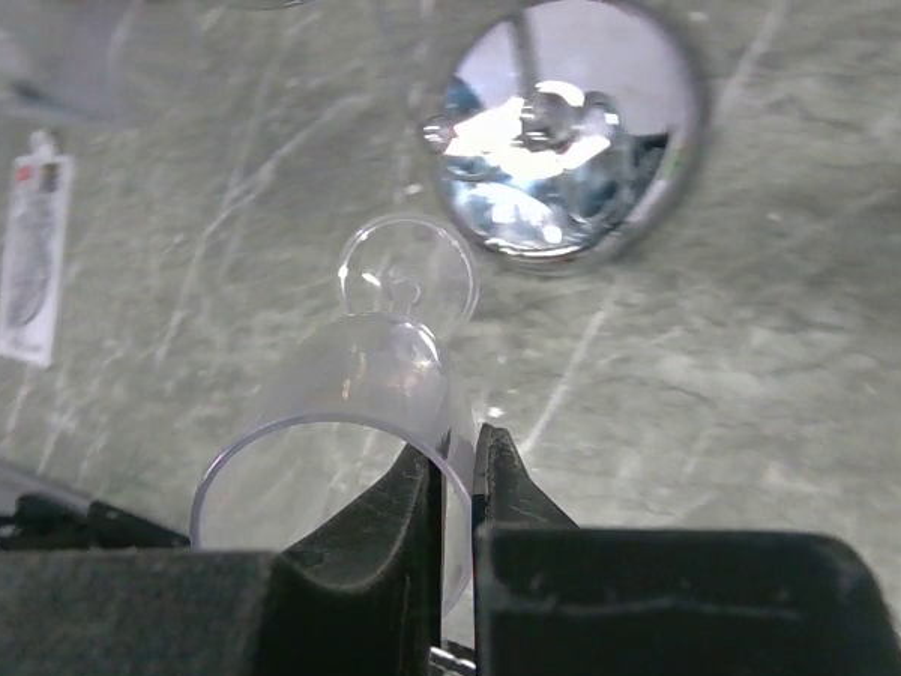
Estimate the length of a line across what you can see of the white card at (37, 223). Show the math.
True span ≈ 19.6 cm
Edge pixels: (22, 360), (47, 133)
Span in the image = √((47 - 22)² + (360 - 133)²) = 228 px
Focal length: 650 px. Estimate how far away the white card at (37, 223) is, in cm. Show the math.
Depth = focal length · true span / span in the image = 650 · 19.6 / 228 = 55.9 cm
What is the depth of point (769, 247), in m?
0.302
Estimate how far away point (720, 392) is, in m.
0.309
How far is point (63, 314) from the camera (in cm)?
53.7
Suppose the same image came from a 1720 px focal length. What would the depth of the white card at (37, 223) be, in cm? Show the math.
Depth = focal length · true span / span in the image = 1720 · 19.6 / 228 = 147.9 cm
